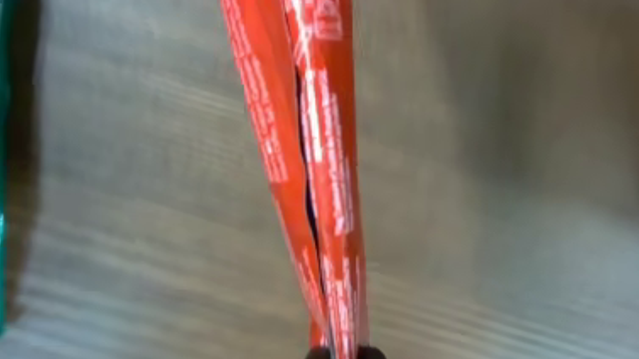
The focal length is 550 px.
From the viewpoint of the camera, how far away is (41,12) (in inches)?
7.56

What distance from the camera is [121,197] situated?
0.679 feet

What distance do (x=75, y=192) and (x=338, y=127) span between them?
162 millimetres

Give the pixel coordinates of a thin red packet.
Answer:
[311,88]

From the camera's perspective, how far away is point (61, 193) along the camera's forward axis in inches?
8.19

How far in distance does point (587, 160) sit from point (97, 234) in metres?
0.183

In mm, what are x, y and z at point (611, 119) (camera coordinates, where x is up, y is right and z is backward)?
(21, 103, -188)

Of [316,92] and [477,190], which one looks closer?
[316,92]

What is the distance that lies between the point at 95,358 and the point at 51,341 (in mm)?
19

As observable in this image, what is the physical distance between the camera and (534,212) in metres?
0.198

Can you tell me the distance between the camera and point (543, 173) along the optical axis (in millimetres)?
194

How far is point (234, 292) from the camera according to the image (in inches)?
8.40

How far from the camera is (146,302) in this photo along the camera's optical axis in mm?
217

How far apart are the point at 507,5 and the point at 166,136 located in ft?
0.417

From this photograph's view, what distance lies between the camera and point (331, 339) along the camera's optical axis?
0.081m

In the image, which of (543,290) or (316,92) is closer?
(316,92)

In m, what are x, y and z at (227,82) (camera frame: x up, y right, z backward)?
(0.034, -0.032, -0.194)

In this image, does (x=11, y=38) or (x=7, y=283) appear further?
(x=7, y=283)
